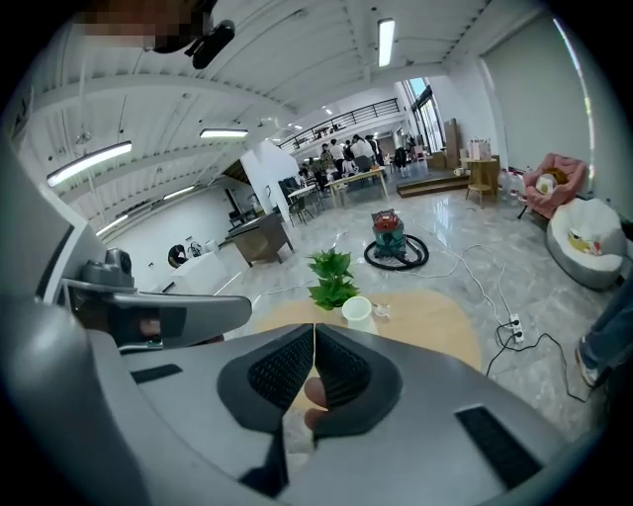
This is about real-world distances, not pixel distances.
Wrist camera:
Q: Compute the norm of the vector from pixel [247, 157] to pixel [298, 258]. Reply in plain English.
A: About 13.7 feet.
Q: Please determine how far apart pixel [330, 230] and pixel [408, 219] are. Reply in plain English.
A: Just about 4.4 feet.
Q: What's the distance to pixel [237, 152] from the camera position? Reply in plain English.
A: It's about 13.1 feet away.
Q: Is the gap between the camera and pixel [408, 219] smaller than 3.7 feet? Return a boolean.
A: False
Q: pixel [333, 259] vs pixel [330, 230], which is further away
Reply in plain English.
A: Pixel [330, 230] is more distant.
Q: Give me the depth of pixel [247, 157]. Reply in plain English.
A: Close to 13.7 feet.
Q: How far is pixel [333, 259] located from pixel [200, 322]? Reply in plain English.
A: It's about 1.5 feet.
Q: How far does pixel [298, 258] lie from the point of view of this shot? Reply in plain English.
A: Somewhere near 7.6 feet.
